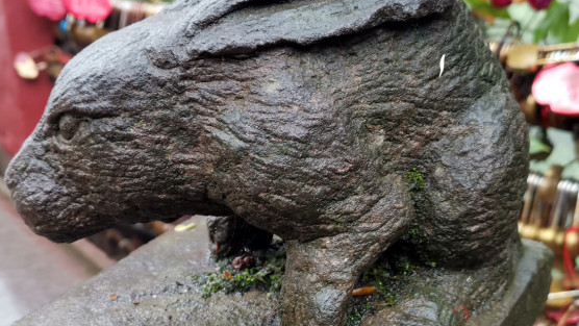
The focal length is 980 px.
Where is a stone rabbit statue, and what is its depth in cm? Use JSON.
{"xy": [294, 124], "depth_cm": 53.7}
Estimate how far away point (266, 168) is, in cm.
54.4
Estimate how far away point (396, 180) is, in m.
0.574
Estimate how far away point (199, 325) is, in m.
0.627
